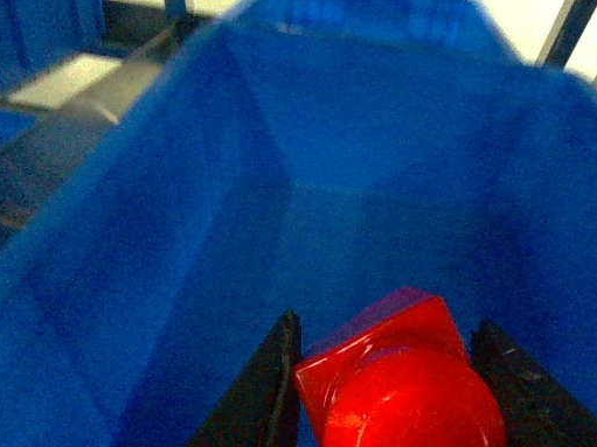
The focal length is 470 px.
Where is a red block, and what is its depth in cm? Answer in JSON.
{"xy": [398, 403], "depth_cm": 7.0}
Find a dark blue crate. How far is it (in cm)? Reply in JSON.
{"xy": [346, 193], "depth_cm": 49.7}
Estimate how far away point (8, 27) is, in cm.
62.1
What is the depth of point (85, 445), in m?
0.24
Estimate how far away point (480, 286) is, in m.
0.42
